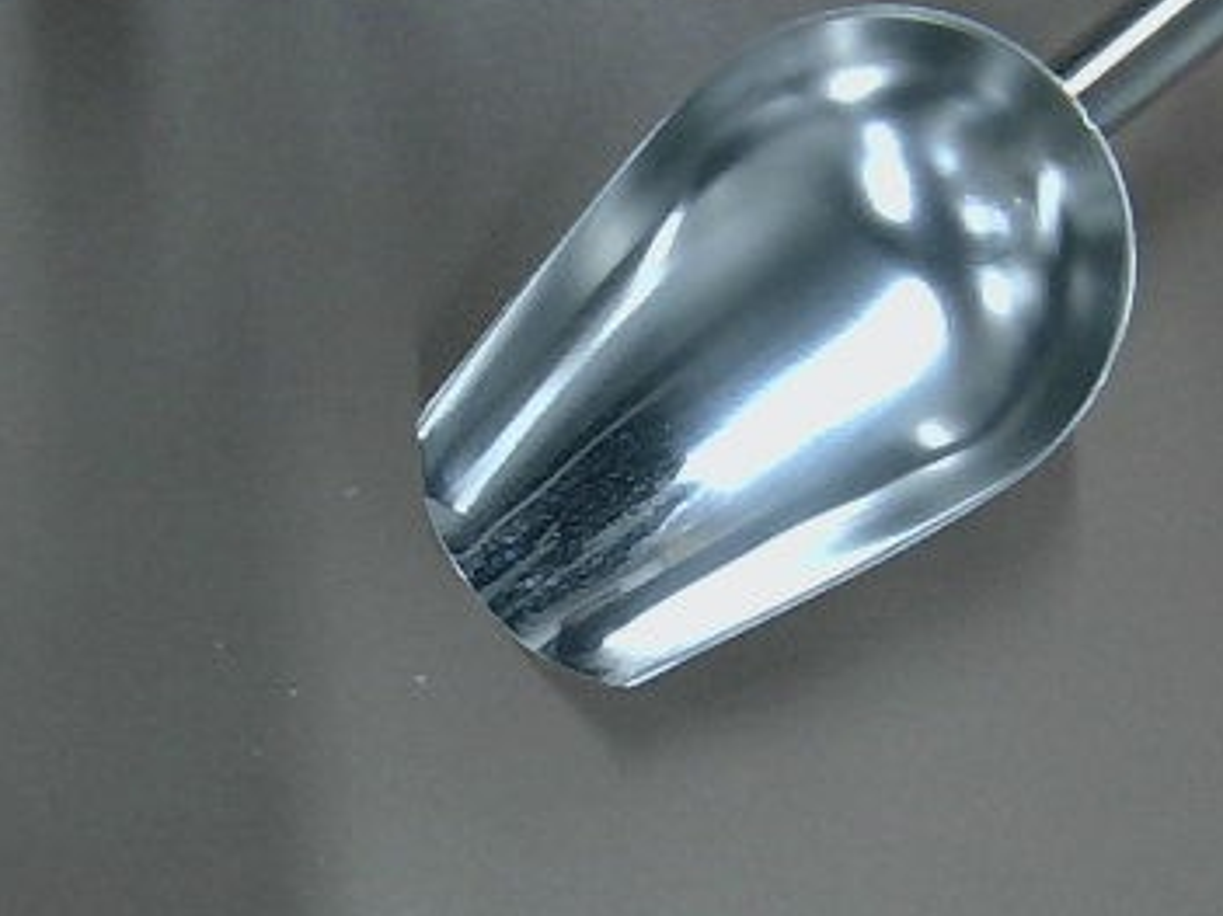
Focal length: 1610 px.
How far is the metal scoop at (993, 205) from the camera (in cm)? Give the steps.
True span ≈ 8.3 cm
Opposite edges: (807, 19), (1120, 332)
Span in pixels = sqrt((1120 - 807)^2 + (332 - 19)^2) = 443 px
Depth = focal length * true span / span in pixels = 1610 * 8.3 / 443 = 30.2 cm
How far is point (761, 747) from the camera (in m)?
0.342
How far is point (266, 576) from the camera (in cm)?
34.3
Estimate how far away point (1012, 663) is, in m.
0.341
